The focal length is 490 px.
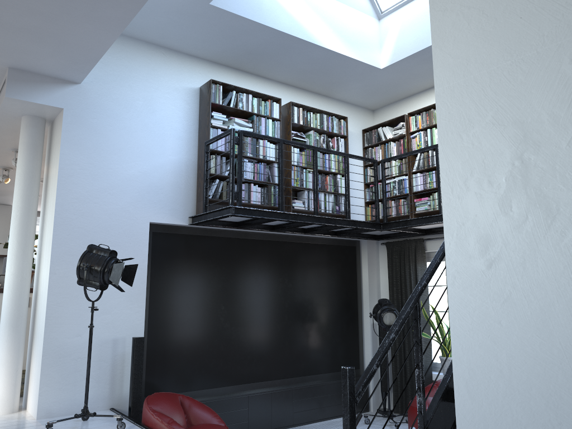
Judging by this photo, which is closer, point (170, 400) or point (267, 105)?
point (170, 400)

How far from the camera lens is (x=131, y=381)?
4893 millimetres

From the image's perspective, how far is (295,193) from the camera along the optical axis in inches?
265

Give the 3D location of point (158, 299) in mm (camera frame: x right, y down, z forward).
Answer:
(-1417, 1160, 5496)

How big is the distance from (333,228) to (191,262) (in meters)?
1.80

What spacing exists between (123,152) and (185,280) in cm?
161

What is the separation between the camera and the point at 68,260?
16.1 ft

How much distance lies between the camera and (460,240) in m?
1.19

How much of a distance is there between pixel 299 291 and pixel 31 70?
4.11 meters

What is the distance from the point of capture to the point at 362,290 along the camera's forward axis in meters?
7.39

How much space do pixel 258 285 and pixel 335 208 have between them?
150cm

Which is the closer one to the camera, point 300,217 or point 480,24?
point 480,24

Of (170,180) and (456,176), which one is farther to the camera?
(170,180)

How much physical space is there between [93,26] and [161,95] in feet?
5.56

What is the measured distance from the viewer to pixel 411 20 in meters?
6.16

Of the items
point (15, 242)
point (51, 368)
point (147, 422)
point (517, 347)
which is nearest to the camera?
point (517, 347)

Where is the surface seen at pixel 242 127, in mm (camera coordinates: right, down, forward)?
(-535, -818, 6038)

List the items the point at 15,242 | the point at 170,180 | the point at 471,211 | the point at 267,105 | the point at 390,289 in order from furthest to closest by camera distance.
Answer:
the point at 390,289
the point at 267,105
the point at 170,180
the point at 15,242
the point at 471,211

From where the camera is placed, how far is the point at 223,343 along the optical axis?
5.88 metres

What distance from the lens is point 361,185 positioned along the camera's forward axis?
755 centimetres

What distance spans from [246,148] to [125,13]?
2.44 m

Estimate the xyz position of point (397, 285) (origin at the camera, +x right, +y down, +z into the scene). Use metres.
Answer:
(1.60, 1.30, 7.07)

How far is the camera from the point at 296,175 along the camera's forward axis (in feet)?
21.2
